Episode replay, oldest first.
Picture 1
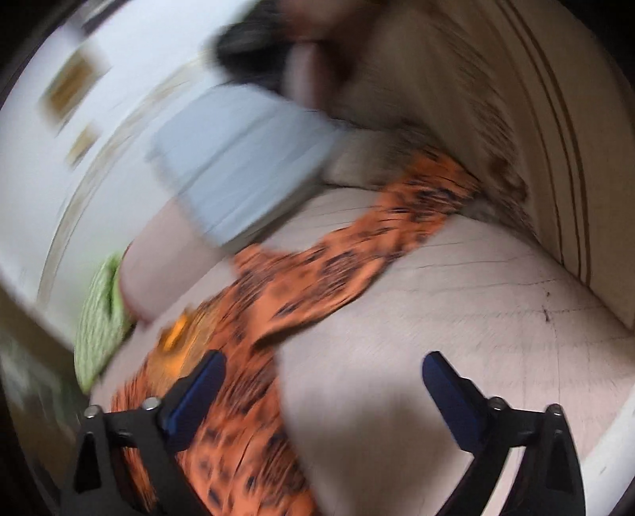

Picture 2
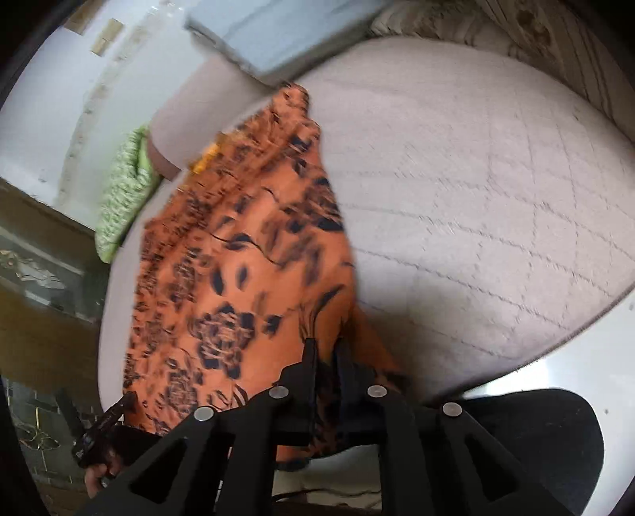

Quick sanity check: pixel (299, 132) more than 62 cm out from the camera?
no
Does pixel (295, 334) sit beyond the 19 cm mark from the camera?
no
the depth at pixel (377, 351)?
Pixel (377, 351) sits about 12.5 cm away.
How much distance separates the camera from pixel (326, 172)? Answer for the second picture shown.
The depth is 21.6 cm.
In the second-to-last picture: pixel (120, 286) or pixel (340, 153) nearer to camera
That would be pixel (340, 153).
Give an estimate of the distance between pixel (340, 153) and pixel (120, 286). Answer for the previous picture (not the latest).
I'd say 78.5 cm.
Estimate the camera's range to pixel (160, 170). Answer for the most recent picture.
Maybe 64.8 cm.
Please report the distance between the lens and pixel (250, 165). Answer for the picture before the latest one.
47.7 cm, roughly.
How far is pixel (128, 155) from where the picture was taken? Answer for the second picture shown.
I'd estimate 60.6 cm.
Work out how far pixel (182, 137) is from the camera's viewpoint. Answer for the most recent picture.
It's about 57.1 cm away.
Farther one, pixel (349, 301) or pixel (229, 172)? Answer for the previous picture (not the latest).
The more distant is pixel (229, 172).
